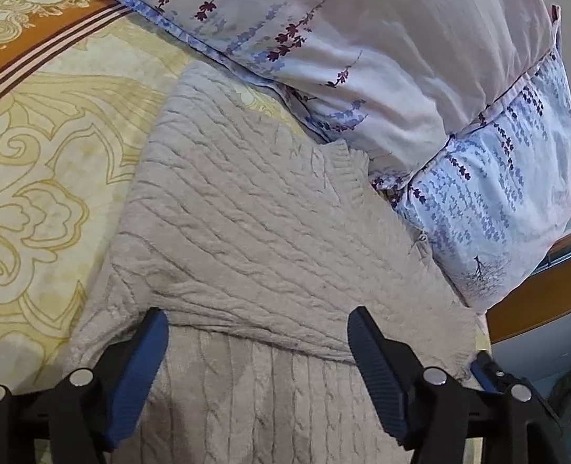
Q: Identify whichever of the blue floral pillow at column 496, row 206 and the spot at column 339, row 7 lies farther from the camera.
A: blue floral pillow
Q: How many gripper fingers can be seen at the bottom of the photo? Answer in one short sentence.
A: There are two gripper fingers in view.
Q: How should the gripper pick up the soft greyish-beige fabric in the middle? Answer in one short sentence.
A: Pinch a raised fold or edge of the fabric gently and lift it slowly so it doesn't slip.
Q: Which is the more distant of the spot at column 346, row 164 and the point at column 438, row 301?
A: point at column 438, row 301
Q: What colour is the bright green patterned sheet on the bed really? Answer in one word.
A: Yellow
